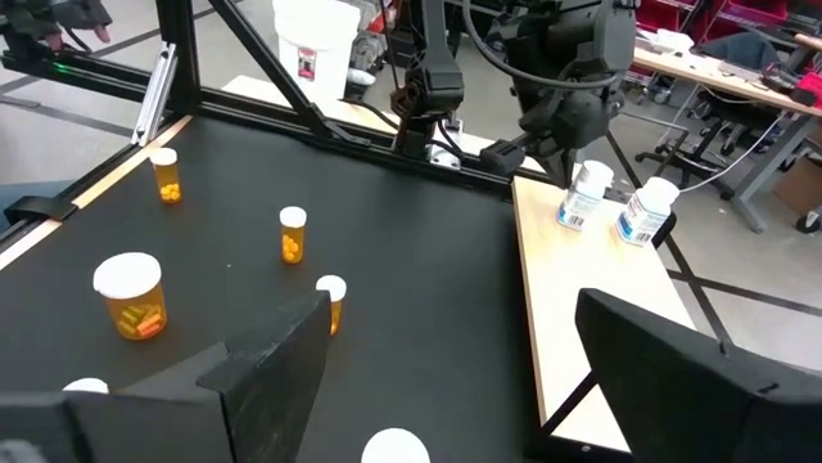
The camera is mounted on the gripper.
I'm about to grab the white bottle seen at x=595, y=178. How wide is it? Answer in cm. Somewhere near 3.9 centimetres.
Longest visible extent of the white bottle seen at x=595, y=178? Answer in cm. Around 8.9 centimetres, longest side.
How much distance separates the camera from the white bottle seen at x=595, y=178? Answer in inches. 20.4 inches or so.
